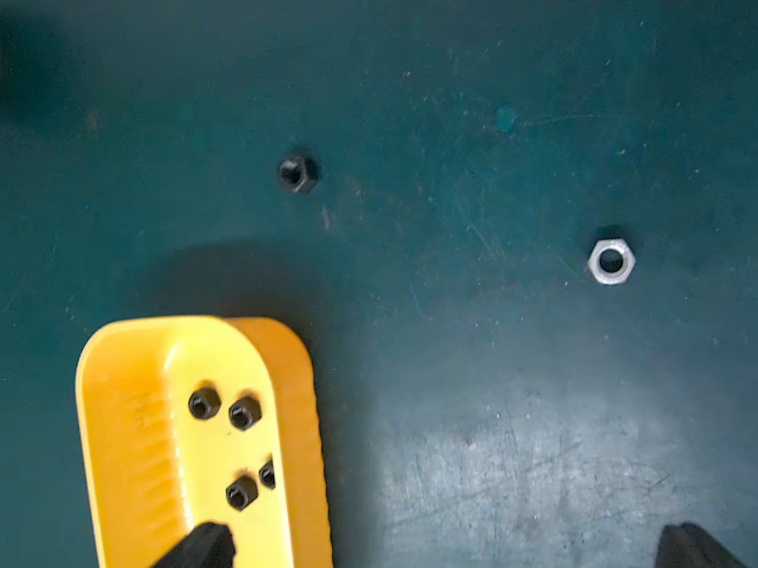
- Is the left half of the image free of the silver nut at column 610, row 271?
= yes
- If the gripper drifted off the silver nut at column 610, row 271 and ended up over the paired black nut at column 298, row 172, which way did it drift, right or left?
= left
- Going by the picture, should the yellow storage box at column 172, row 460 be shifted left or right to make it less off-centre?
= right
